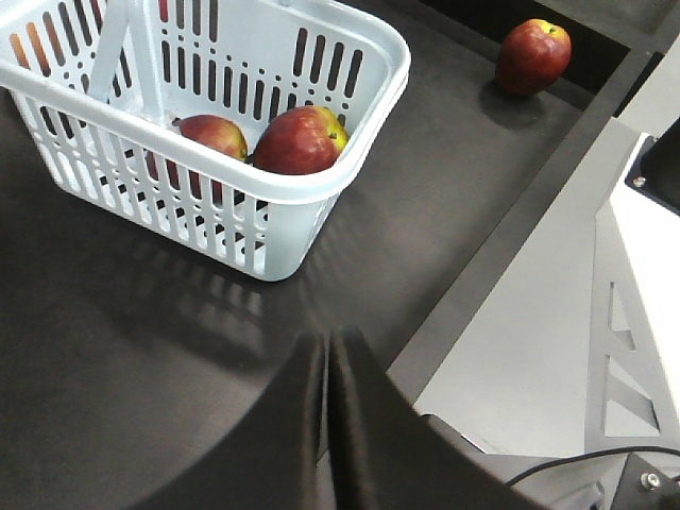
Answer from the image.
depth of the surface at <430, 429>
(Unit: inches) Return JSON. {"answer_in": 3.0}
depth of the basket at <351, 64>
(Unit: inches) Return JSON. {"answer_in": 16.2}
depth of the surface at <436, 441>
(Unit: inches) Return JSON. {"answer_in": 2.9}
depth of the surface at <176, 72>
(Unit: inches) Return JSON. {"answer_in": 19.0}
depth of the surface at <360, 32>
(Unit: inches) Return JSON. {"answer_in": 15.3}
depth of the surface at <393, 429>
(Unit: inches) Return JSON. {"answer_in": 3.0}
